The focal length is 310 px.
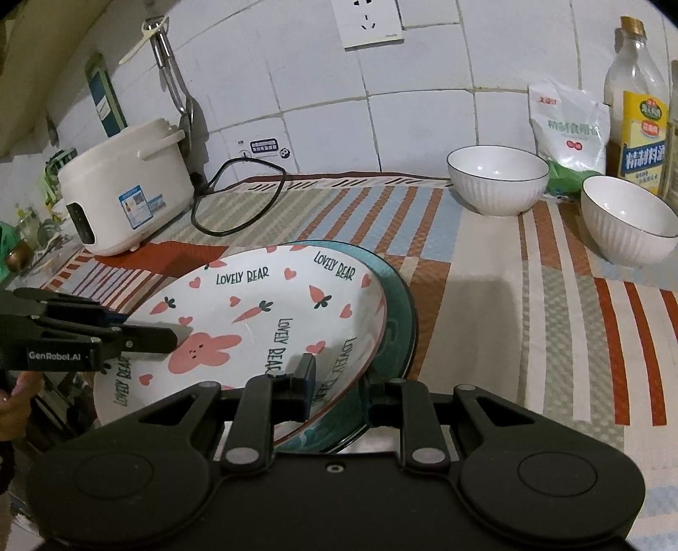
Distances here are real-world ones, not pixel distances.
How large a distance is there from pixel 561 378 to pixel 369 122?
40.6 centimetres

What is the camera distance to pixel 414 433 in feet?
0.21

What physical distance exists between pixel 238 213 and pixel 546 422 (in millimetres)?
478

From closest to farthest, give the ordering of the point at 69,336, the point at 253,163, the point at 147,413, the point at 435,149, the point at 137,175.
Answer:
the point at 147,413 → the point at 69,336 → the point at 435,149 → the point at 137,175 → the point at 253,163

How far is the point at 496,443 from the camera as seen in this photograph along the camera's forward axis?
0.06 m

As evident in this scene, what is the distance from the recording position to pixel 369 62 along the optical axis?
1.130 ft

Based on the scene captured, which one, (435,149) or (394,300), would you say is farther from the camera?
(435,149)

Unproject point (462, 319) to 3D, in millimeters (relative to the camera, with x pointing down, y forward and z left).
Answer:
(19, 217, -94)

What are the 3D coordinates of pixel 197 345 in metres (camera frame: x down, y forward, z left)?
(0.037, 0.210, 0.098)

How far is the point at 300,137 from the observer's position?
474mm

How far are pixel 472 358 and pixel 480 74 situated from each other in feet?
1.14

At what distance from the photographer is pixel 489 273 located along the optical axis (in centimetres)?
24.5

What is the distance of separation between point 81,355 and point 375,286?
177 millimetres

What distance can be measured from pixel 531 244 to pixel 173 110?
0.67 meters

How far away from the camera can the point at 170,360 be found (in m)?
0.20

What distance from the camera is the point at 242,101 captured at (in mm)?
462

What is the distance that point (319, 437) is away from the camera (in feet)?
0.39

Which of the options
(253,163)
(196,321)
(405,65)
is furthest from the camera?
(253,163)

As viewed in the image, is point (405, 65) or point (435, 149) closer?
point (405, 65)

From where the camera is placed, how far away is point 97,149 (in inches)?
14.34

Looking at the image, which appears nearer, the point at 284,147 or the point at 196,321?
the point at 196,321

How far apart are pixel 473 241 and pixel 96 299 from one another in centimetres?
52.8

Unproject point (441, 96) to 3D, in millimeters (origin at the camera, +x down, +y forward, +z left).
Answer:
(-260, 339, -142)
